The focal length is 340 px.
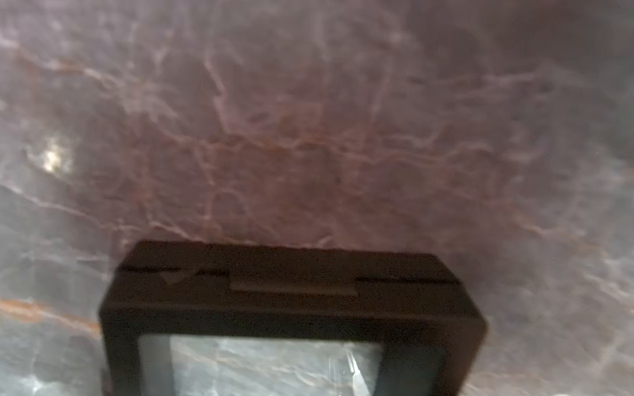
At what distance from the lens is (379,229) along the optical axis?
0.252ft

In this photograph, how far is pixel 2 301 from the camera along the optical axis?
0.223 ft

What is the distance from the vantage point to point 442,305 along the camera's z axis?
0.218 ft

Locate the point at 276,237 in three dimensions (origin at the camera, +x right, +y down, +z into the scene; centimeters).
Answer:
(-0.9, 0.8, 7.3)

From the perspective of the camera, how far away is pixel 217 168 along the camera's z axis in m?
0.066

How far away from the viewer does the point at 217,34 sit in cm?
5.8

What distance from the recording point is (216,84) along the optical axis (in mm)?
60

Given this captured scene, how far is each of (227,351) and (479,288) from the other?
64 mm

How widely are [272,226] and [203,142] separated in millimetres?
22

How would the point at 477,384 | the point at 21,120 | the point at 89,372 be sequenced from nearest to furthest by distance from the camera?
the point at 21,120
the point at 89,372
the point at 477,384

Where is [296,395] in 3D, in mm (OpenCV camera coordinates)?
(-6, 53, 93)

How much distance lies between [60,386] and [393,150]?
10.3cm

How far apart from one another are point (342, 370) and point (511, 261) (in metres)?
0.048

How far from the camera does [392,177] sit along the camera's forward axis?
7.3 centimetres

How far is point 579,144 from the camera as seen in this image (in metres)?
0.077

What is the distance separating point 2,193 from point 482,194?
0.326 ft

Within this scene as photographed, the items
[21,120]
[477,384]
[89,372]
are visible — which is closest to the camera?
[21,120]

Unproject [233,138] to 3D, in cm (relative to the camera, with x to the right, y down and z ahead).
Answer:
(-1.7, -1.0, 6.4)

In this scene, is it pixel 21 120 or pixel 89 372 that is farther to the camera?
pixel 89 372

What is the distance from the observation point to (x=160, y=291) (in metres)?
0.057

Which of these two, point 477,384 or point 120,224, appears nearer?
point 120,224

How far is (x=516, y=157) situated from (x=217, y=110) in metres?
0.059
